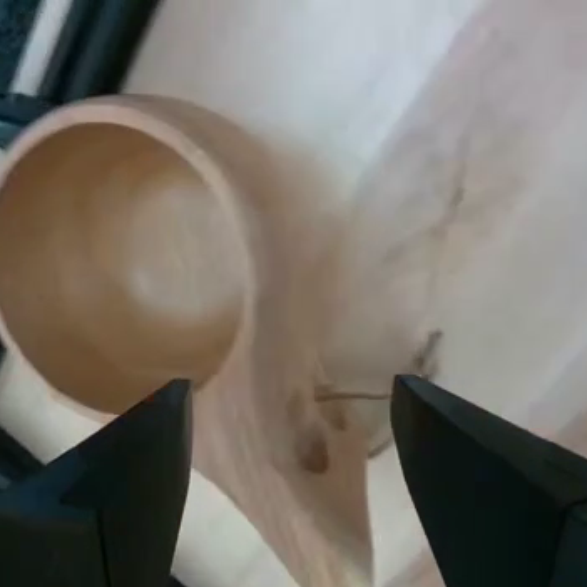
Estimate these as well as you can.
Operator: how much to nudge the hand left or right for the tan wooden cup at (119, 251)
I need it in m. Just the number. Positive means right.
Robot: -0.055
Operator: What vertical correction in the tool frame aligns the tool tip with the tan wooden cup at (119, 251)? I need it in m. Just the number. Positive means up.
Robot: 0.006
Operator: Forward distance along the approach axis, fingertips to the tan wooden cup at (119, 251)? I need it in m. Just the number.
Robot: 0.101
